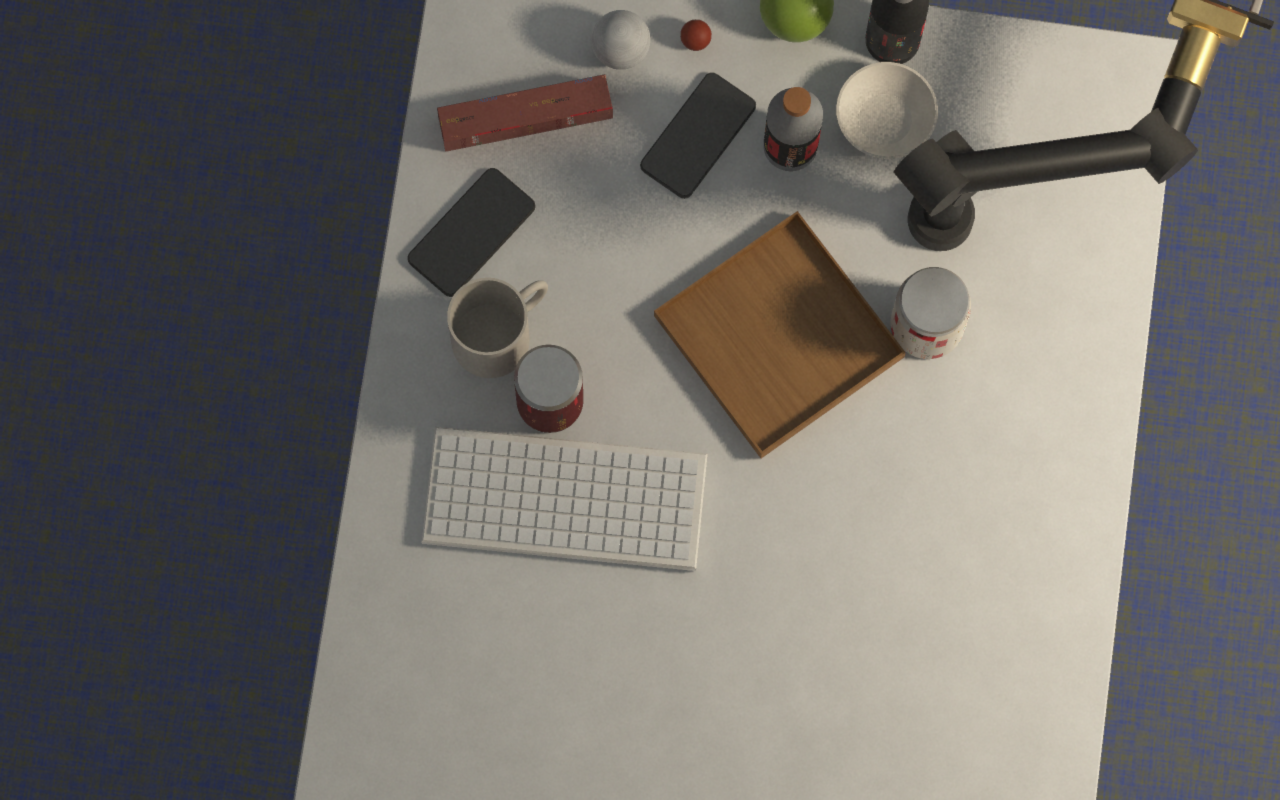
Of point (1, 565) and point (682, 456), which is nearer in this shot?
point (682, 456)

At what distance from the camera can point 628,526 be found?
408.1cm

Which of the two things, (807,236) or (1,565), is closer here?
(807,236)

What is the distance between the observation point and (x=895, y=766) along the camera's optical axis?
4.037 meters

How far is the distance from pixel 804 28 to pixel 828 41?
0.067m

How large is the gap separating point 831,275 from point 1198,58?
18.81 inches

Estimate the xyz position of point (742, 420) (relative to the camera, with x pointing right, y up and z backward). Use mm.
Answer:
(113, -23, -4125)

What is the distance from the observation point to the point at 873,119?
165.67 inches

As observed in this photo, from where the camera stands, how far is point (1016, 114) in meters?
4.215

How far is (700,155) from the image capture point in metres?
4.192

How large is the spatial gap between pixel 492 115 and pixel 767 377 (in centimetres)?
42.4

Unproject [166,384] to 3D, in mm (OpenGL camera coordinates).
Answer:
(-607, 20, -4796)

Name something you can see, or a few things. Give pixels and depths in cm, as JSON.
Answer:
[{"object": "ball", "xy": [620, 39], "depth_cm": 416.4}, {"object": "keyboard", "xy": [564, 498], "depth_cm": 408.8}]

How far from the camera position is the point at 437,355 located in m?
4.143

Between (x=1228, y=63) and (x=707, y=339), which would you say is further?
(x=1228, y=63)

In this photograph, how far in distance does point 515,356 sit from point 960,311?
48.7 centimetres

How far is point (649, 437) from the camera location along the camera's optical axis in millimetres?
4122

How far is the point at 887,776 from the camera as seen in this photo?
4034mm
